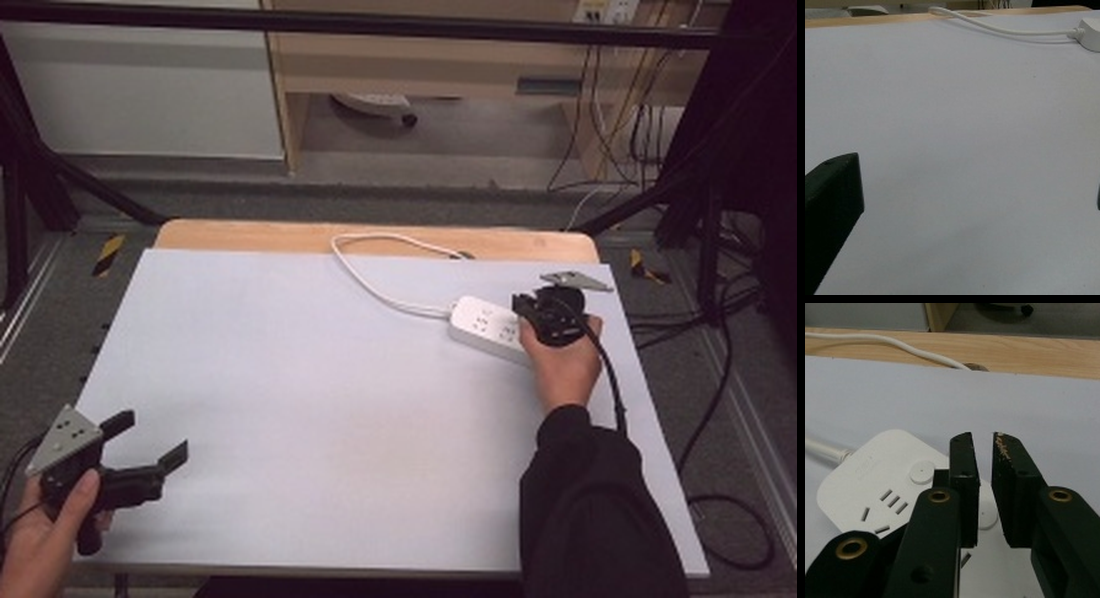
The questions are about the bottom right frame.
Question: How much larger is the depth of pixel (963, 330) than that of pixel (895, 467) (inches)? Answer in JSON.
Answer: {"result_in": 52.5}

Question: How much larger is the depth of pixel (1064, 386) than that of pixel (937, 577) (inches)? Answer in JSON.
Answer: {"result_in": 7.0}

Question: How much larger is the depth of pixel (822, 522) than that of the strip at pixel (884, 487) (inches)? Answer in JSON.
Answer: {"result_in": 1.1}

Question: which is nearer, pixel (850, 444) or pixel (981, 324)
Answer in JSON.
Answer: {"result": "pixel (850, 444)"}

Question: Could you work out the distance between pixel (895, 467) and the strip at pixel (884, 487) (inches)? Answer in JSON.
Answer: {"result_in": 0.6}

